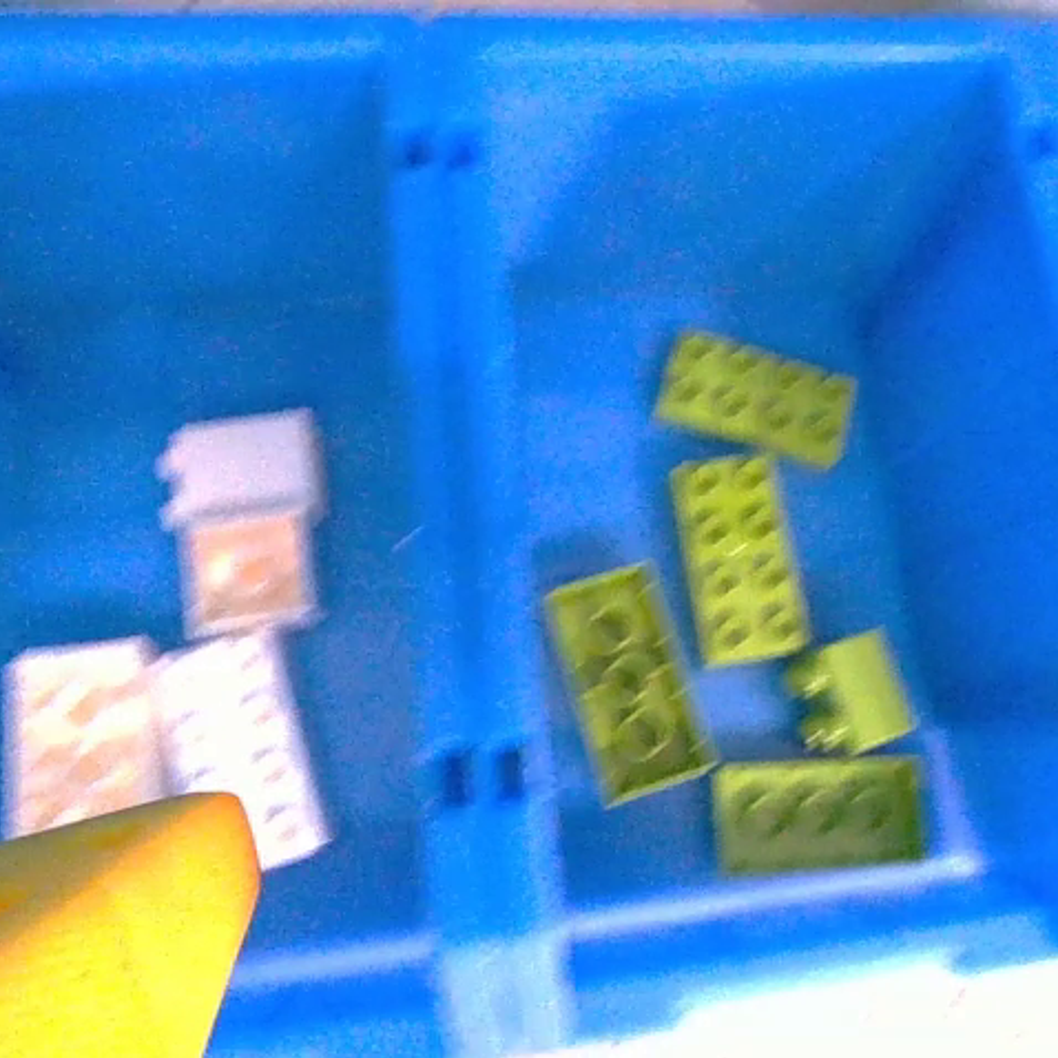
The physical width of the green lego at pixel 806,813 comes out to 3.2cm.
At full length, the green lego at pixel 806,813 measures close to 6.5cm.
In reality, the lime-green studded plastic brick at pixel 614,640 is 3.2cm wide.
Taking its longest dimension, the lime-green studded plastic brick at pixel 614,640 measures about 6.4cm.
The lime green brick at pixel 846,680 is approximately 3.0cm in width.
From the lens, the lime green brick at pixel 846,680 is about 25.3cm away.
Along the camera's viewing axis, the green lego at pixel 806,813 is 26.3cm out.
